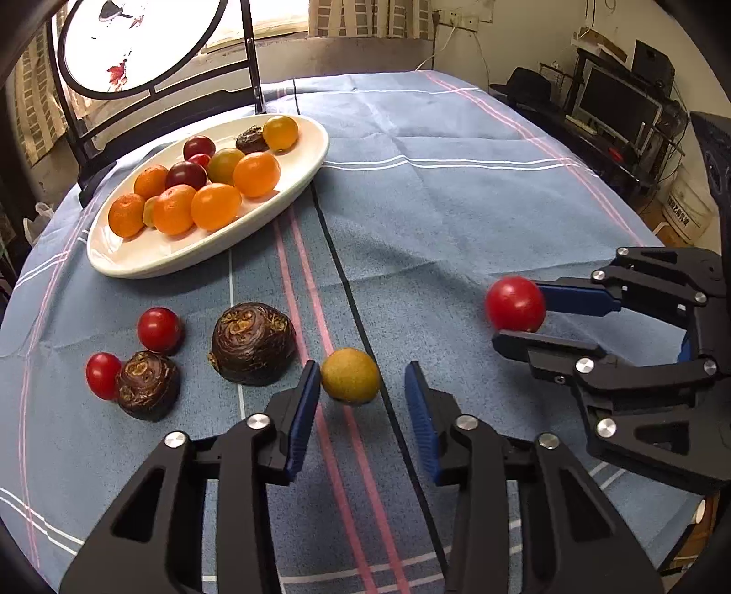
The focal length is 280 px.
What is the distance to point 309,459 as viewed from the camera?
0.111 m

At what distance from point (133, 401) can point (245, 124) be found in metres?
0.319

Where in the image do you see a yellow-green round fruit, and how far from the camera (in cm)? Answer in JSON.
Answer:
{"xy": [350, 375], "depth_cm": 11.7}

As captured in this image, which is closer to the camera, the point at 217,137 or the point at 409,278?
the point at 409,278

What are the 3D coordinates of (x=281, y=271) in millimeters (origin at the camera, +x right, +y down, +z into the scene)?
(-52, -19, 175)

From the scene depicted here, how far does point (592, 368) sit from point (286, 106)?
1.690ft

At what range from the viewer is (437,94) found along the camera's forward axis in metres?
0.409

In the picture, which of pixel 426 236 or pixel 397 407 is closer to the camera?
pixel 397 407

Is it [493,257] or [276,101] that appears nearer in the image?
[493,257]

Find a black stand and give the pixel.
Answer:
(136,41)

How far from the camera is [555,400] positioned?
0.396 feet

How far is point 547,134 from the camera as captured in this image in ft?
1.019

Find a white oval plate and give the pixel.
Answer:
[136,262]

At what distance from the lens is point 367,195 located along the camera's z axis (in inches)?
8.58

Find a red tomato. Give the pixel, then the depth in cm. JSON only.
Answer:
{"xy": [515, 303], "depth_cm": 11.3}

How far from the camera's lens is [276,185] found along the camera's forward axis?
0.203 m

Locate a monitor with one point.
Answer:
[616, 105]

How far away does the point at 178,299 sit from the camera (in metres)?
0.164

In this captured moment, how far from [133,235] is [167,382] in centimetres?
16.8

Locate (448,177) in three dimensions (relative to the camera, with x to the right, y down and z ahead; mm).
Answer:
(81, -115, 238)

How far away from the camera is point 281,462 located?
0.063 metres

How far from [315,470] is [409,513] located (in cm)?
4.6
